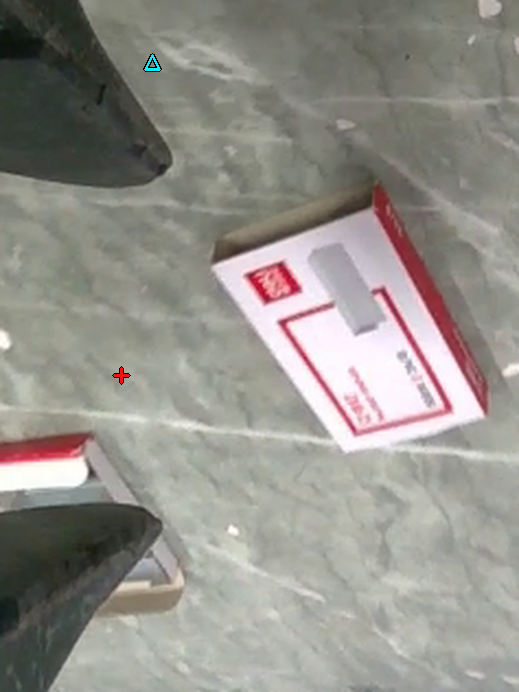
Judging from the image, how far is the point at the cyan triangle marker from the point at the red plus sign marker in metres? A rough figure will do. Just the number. 0.09
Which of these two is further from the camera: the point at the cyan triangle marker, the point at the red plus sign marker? point at the red plus sign marker
